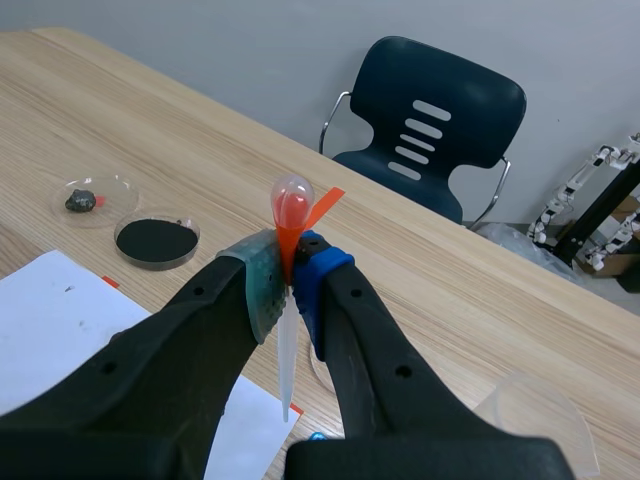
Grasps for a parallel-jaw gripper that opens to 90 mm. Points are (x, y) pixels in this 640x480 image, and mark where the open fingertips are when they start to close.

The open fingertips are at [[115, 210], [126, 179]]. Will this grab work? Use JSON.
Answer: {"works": false, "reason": "misses"}

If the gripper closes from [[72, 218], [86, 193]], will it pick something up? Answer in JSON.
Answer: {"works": true}

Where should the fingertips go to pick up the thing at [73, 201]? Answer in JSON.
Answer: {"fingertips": [[83, 224], [98, 190]]}

